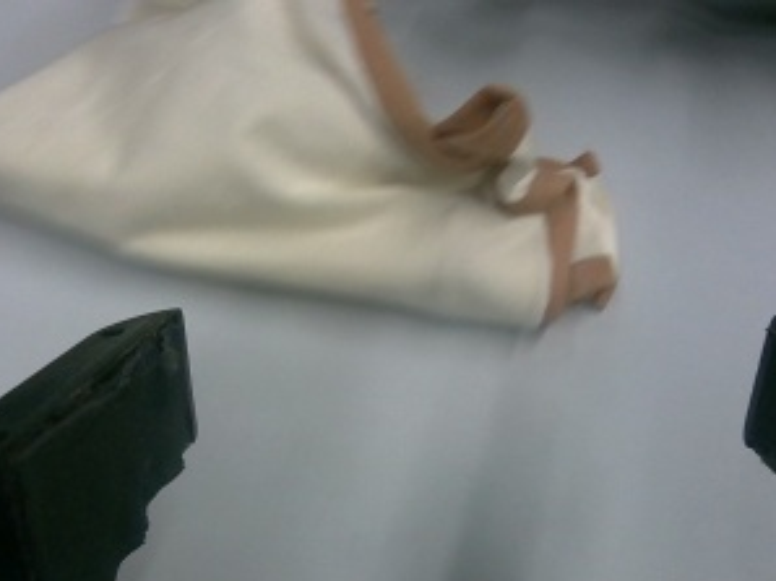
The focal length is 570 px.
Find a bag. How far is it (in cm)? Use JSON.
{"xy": [256, 183], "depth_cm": 18.1}
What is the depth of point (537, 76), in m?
0.273
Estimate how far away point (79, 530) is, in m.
0.063
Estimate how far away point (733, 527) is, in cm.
16.1
